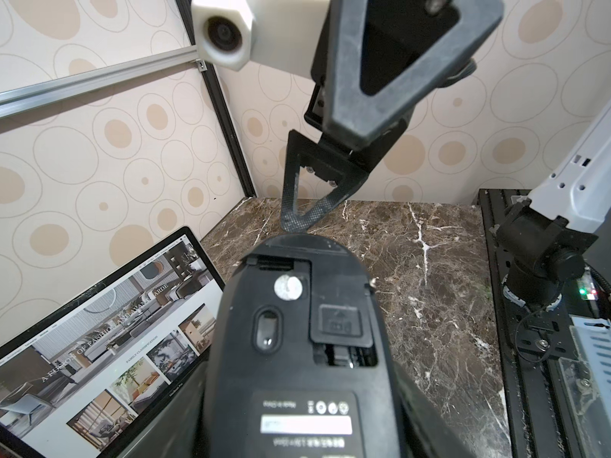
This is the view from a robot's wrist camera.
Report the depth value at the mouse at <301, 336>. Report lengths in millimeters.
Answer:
around 80 millimeters
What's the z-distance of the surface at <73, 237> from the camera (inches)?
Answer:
around 20.4 inches
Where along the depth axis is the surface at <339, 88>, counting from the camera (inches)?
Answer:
around 3.3 inches
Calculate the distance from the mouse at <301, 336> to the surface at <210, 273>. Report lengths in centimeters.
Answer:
around 39.5 centimeters
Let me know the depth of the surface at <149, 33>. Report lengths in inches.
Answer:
around 24.1 inches
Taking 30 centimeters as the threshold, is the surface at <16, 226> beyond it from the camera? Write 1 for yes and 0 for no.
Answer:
1
